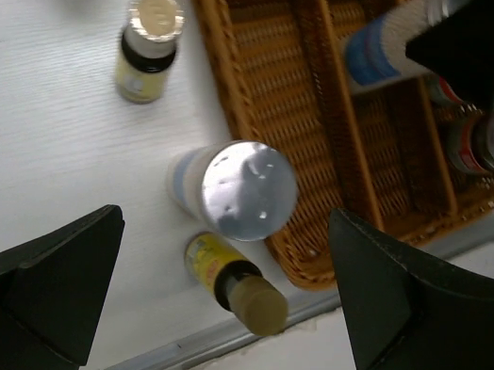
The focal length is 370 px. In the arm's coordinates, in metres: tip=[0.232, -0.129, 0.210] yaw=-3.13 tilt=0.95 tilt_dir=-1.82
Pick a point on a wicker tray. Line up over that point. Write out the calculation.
Wicker tray: pixel (277, 5)
Going straight down, the gripper lands at: (158, 196)
Offset right in the image ≈ 0.113 m
Offset up in the image ≈ 0.189 m
Image right, in the arm's axes = (cos(yaw), sin(yaw)) = (cos(-3.13), sin(-3.13)) = (-1.000, -0.012)
Image up, in the arm's axes = (-sin(yaw), cos(yaw)) = (0.012, -1.000)
Move = offset right × image right + offset up × image up = 0.113 × (-1.000, -0.012) + 0.189 × (0.012, -1.000) = (-0.111, -0.190) m
Goal = tip + move = (0.232, -0.129) + (-0.111, -0.190) = (0.121, -0.319) m
Length of the move = √((-0.111)² + (-0.190)²) = 0.220 m
Lined up before moving (within 0.02 m)? 0.220 ≥ 0.02, so no
